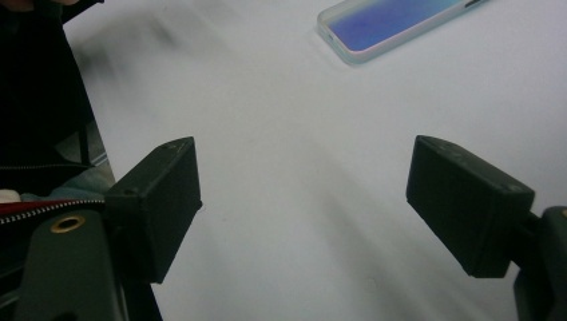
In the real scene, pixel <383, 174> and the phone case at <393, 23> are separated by 14.5cm, point to point.
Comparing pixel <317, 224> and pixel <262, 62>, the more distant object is pixel <262, 62>.
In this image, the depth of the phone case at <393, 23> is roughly 24.0cm.
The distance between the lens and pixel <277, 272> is 15.6cm.
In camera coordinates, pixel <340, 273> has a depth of 14.7cm.
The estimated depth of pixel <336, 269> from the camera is 14.9cm.
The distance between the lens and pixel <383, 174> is 17.0cm.
